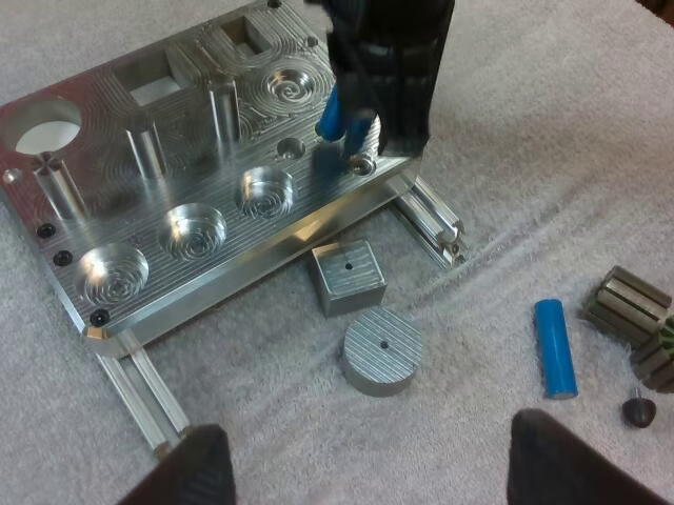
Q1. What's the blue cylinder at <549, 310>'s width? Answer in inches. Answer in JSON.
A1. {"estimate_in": 0.7}

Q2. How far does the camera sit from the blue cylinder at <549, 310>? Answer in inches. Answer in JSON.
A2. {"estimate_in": 16.9}

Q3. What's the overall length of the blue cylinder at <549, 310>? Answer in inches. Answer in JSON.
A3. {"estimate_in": 2.6}

